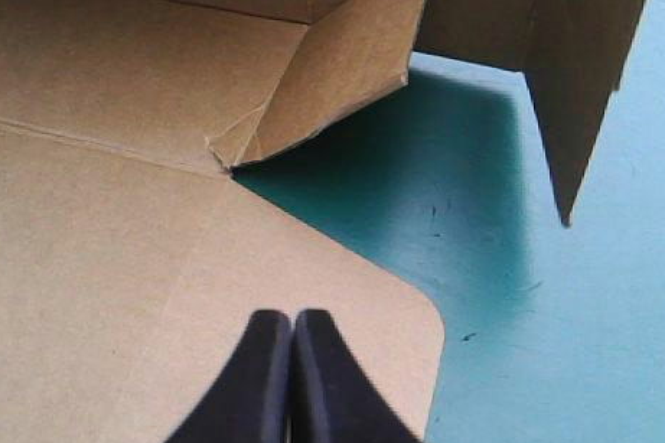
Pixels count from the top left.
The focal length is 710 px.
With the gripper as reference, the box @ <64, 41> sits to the left.
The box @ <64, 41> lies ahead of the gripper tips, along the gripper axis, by 0.239 metres.
